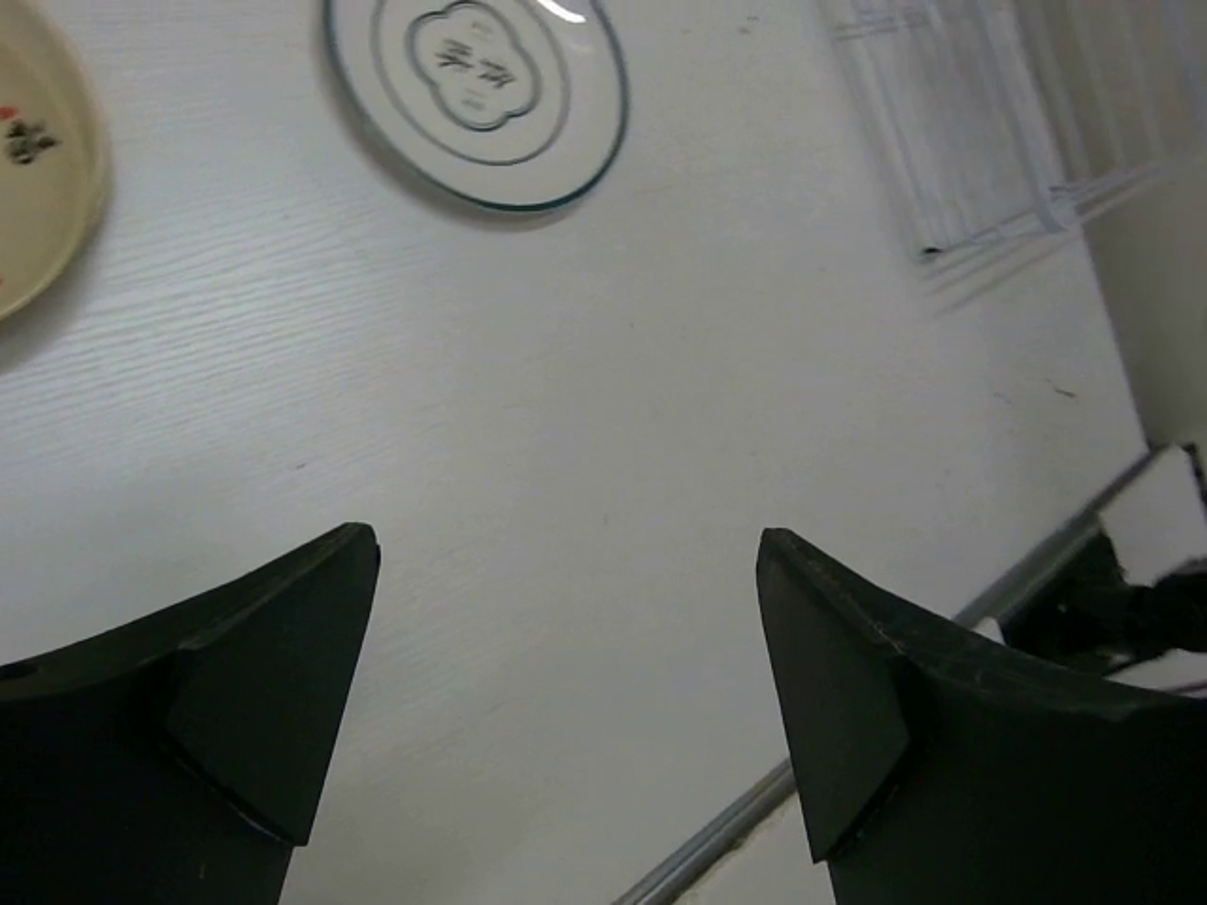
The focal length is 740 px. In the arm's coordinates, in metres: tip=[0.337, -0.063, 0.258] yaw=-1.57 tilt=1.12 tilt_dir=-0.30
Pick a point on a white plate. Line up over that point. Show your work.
White plate: pixel (496, 95)
Spot straight below the gripper: (322, 560)
Gap right in the image ≈ 0.078 m
Gap up in the image ≈ 0.266 m
Image right, in the arm's axes = (cos(yaw), sin(yaw)) = (cos(-1.57), sin(-1.57)) = (0.001, -1.000)
Image up, in the arm's axes = (-sin(yaw), cos(yaw)) = (1.000, 0.001)
Move = gap right × image right + gap up × image up = 0.078 × (0.001, -1.000) + 0.266 × (1.000, 0.001) = (0.266, -0.078) m
Goal = tip + move = (0.337, -0.063) + (0.266, -0.078) = (0.603, -0.141) m
Length of the move = √(0.266² + (-0.078)²) = 0.277 m
Already lined up (within 0.02 m)? 0.277 ≥ 0.02, so no
